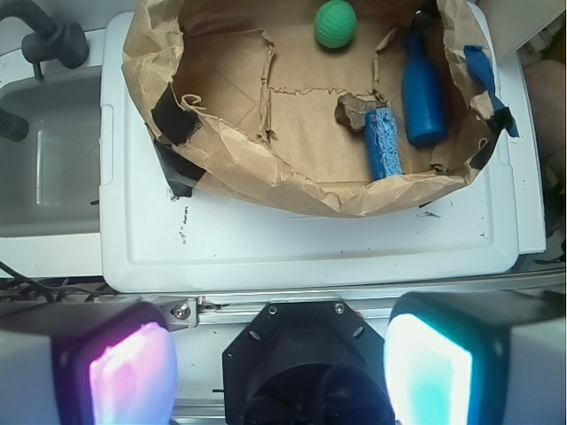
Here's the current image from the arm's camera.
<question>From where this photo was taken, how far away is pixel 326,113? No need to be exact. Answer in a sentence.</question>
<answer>In camera coordinates, pixel 326,113 has a depth of 28 centimetres.</answer>
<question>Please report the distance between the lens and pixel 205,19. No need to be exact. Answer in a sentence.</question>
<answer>In this image, the depth of pixel 205,19 is roughly 28 centimetres.</answer>
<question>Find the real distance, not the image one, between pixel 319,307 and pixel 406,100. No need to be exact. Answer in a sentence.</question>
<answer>The distance of pixel 319,307 from pixel 406,100 is about 21 centimetres.</answer>
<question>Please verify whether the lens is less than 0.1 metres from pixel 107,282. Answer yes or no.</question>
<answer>no</answer>
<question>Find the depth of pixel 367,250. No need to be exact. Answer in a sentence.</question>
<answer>In this image, the depth of pixel 367,250 is roughly 28 centimetres.</answer>
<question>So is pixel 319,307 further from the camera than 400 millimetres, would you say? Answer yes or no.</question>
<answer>no</answer>
